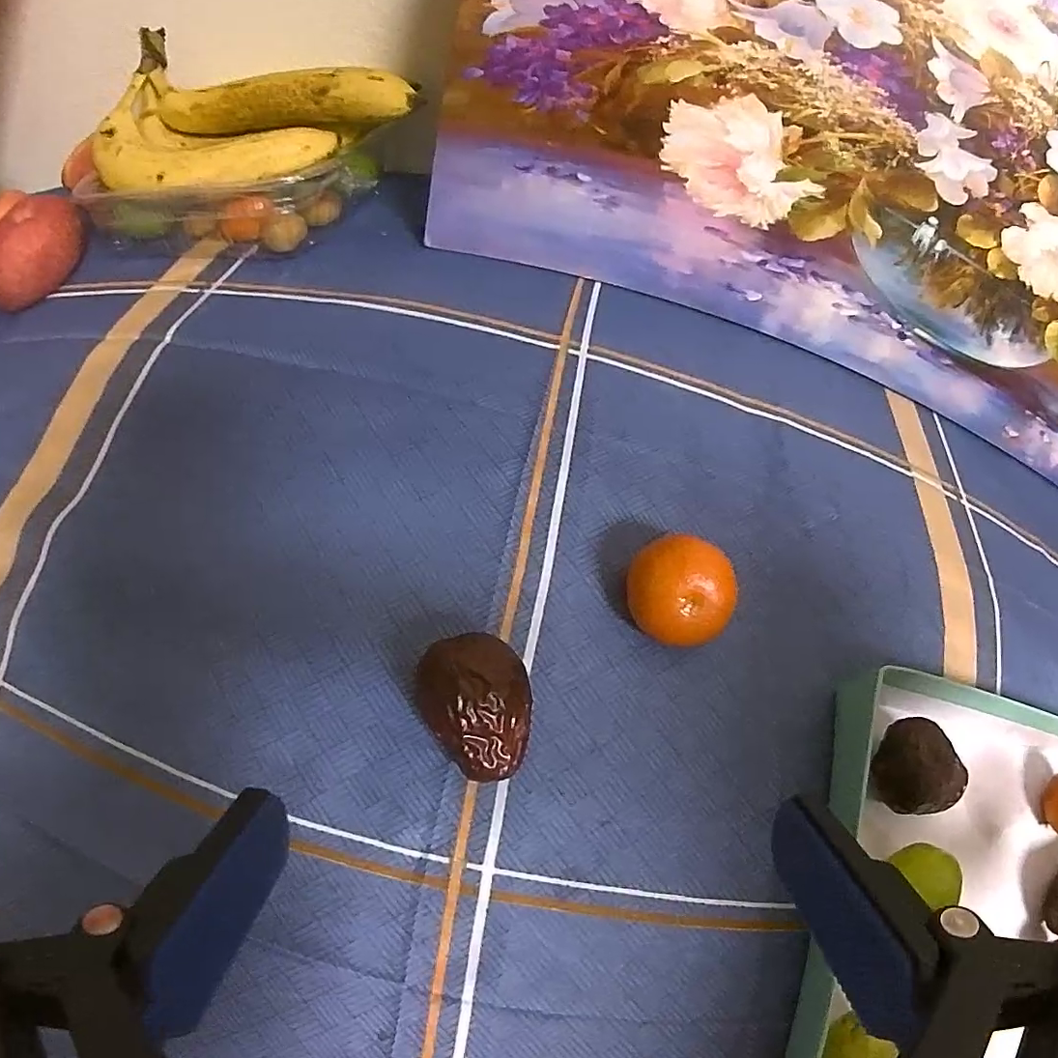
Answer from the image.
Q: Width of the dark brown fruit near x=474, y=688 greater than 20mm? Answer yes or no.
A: yes
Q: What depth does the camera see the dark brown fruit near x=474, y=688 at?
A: 168mm
